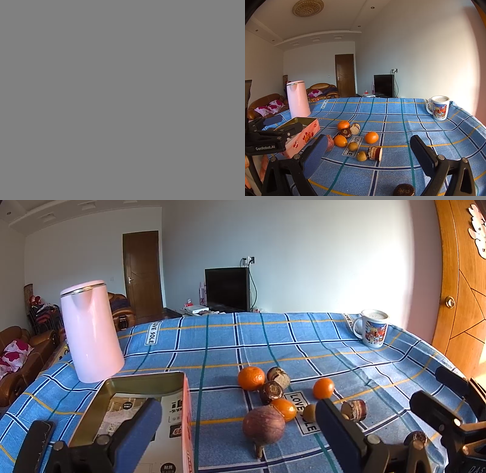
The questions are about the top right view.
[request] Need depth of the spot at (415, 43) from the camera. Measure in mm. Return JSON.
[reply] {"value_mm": 1214}
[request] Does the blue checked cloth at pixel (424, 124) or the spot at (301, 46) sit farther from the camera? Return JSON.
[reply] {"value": "spot at (301, 46)"}
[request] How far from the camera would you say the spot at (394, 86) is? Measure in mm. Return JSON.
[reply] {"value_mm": 1720}
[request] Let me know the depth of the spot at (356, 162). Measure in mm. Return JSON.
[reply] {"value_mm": 201}
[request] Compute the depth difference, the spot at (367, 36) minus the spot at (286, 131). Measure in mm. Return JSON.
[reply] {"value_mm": 2774}
